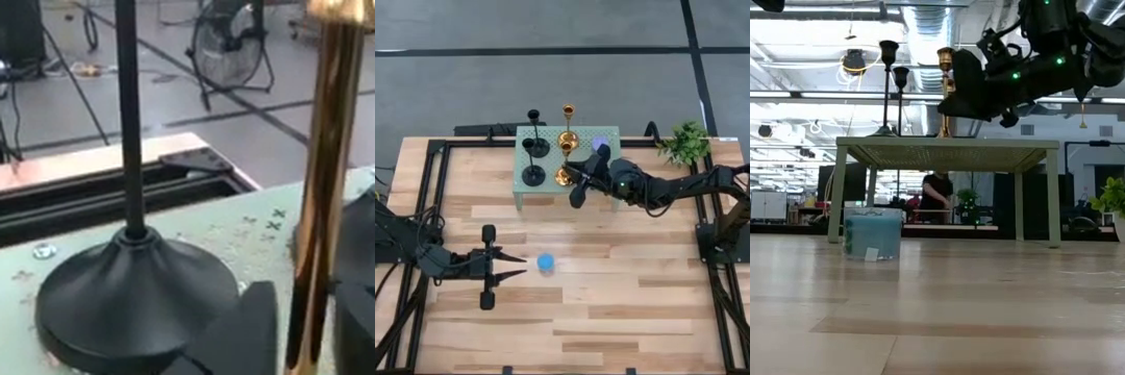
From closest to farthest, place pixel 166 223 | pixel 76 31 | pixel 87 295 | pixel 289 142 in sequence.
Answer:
pixel 87 295 < pixel 166 223 < pixel 289 142 < pixel 76 31

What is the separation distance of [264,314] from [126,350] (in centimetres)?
9.2

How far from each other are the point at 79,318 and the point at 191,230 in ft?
0.254

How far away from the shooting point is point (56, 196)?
1.905 ft

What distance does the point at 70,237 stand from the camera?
0.246m

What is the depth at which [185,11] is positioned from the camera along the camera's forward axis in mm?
5093

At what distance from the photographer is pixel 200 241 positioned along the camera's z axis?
0.786ft

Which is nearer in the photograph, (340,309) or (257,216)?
(340,309)

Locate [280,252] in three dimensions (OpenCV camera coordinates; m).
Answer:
(0.038, 0.026, 0.233)

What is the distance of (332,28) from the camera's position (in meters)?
0.081

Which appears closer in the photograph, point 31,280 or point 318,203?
point 318,203

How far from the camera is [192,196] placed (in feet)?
1.937

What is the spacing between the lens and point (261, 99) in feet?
11.180

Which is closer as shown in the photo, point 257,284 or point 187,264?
point 257,284

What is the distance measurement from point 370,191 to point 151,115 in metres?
2.971

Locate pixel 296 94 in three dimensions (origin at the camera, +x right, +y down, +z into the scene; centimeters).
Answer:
(67.2, -56.5, 352.6)

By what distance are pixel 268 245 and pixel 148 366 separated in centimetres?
8.5

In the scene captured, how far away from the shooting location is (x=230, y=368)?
0.070m

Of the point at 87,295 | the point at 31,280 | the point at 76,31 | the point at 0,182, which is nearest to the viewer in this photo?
the point at 87,295

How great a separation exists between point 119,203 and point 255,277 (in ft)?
1.161

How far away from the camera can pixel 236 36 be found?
3.442 m

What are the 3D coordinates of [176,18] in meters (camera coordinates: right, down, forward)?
(-0.073, -1.390, 4.924)

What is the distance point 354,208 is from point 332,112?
5.93 inches
